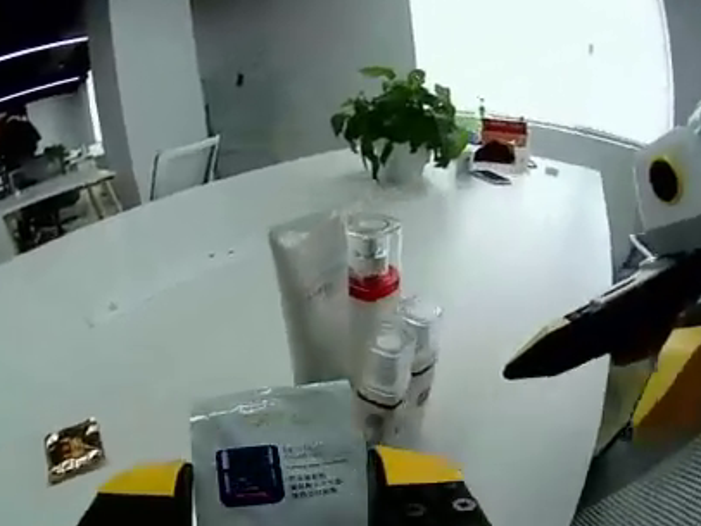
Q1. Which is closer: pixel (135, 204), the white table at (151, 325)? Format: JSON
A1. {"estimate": "white table at (151, 325)"}

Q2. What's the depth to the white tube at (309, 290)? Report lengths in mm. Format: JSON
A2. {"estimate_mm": 203}

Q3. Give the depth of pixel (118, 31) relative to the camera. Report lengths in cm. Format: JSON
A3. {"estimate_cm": 191.3}

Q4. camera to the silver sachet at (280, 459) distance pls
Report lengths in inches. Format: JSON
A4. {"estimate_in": 4.3}

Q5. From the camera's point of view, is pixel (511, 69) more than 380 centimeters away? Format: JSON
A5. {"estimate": false}

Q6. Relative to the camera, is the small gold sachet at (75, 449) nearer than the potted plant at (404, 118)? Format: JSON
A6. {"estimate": true}

